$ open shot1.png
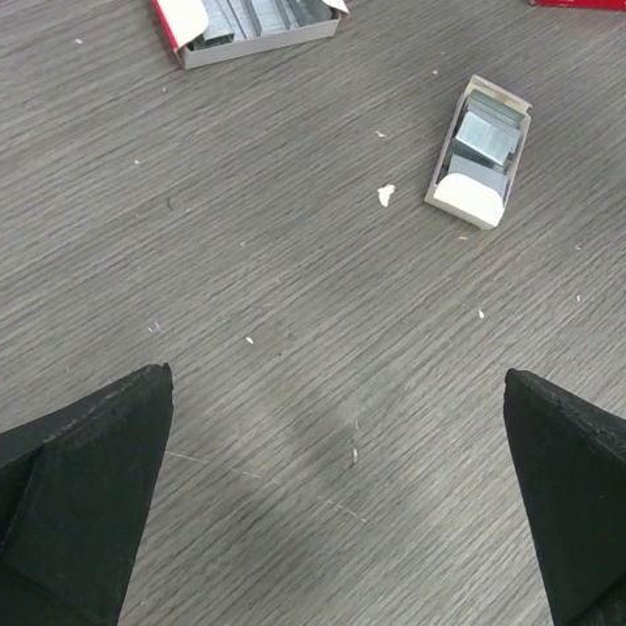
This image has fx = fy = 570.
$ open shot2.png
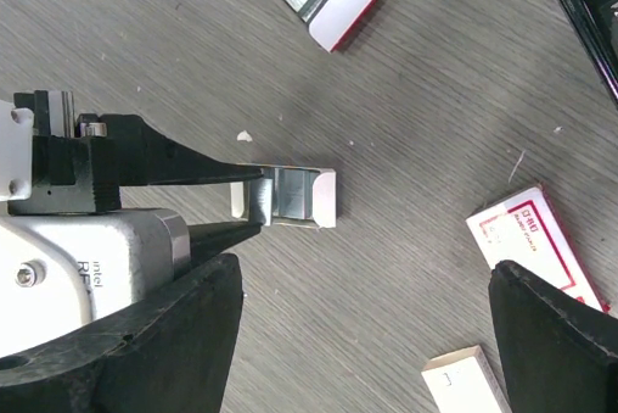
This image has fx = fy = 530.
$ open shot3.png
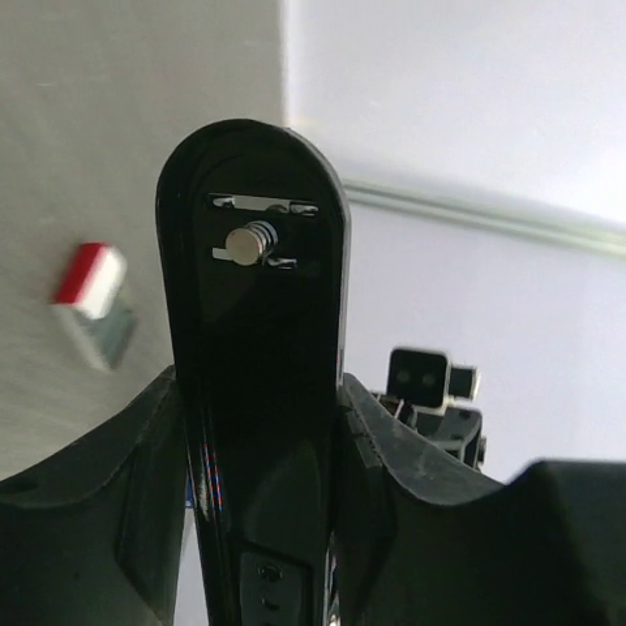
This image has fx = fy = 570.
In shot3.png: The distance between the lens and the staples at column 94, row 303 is 0.27 metres.
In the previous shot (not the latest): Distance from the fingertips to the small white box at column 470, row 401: 0.14 metres.
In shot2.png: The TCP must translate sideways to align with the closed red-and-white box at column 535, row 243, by 0.07 metres right.
